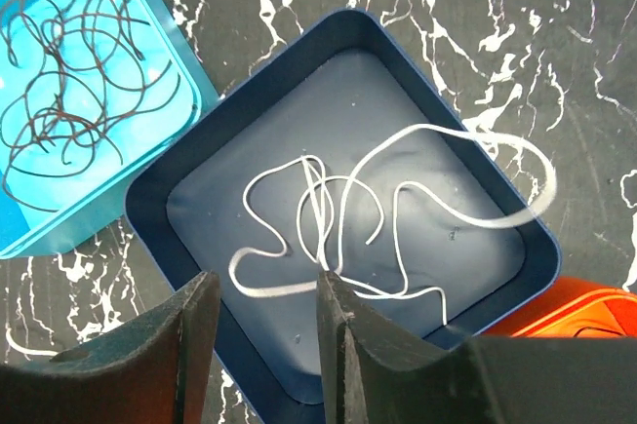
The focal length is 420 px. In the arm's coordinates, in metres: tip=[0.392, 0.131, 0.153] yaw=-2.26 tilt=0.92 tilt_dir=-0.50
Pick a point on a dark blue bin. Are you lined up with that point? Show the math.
Dark blue bin: at (342, 89)
Spot straight below the gripper: (322, 260)
Error right in the picture ~ 0.014 m
Error up in the picture ~ 0.114 m
Picture right, in the arm's axes = (cos(yaw), sin(yaw)) = (cos(-2.26), sin(-2.26)) = (-0.636, -0.772)
Picture up, in the arm's axes = (-sin(yaw), cos(yaw)) = (0.772, -0.636)
Move = error right * picture right + error up * picture up = 0.014 * (-0.636, -0.772) + 0.114 * (0.772, -0.636) = (0.079, -0.083) m
Goal = tip + move = (0.392, 0.131) + (0.079, -0.083) = (0.471, 0.048) m
Length of the move = sqrt(0.079**2 + (-0.083)**2) = 0.115 m
Lined up (within 0.02 m)? 0.115 >= 0.02, so no
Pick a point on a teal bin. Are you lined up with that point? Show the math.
Teal bin: at (29, 214)
Spot straight below the gripper: (322, 260)
Error right in the picture ~ -0.228 m
Error up in the picture ~ 0.033 m
Picture right, in the arm's axes = (cos(yaw), sin(yaw)) = (cos(-2.26), sin(-2.26)) = (-0.636, -0.772)
Picture up, in the arm's axes = (-sin(yaw), cos(yaw)) = (0.772, -0.636)
Move = error right * picture right + error up * picture up = -0.228 * (-0.636, -0.772) + 0.033 * (0.772, -0.636) = (0.170, 0.155) m
Goal = tip + move = (0.392, 0.131) + (0.170, 0.155) = (0.562, 0.286) m
Length of the move = sqrt(0.170**2 + 0.155**2) = 0.230 m
Lined up (within 0.02 m)? 0.230 >= 0.02, so no
